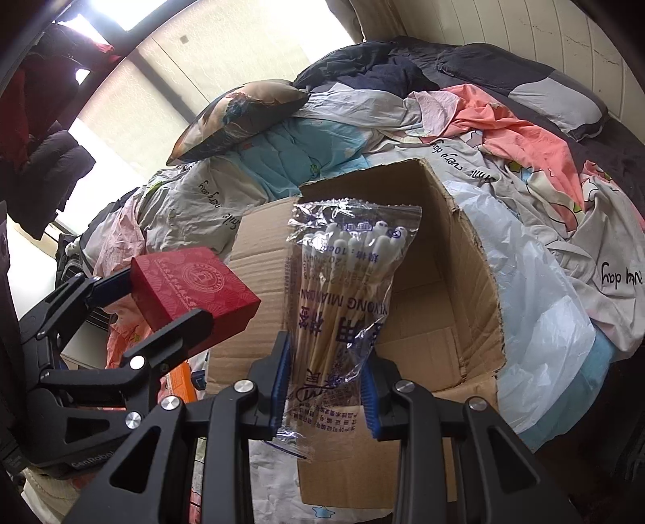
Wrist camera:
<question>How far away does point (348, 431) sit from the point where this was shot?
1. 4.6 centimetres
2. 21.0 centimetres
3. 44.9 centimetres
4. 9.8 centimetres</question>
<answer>4. 9.8 centimetres</answer>
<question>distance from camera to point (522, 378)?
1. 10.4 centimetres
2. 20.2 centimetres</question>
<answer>2. 20.2 centimetres</answer>
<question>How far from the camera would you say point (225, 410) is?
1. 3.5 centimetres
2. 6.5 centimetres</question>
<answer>2. 6.5 centimetres</answer>
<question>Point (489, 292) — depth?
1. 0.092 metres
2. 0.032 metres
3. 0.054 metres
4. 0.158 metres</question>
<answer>4. 0.158 metres</answer>
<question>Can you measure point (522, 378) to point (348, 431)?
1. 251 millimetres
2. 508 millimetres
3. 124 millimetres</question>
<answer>1. 251 millimetres</answer>
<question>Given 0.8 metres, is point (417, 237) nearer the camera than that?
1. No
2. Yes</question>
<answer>2. Yes</answer>
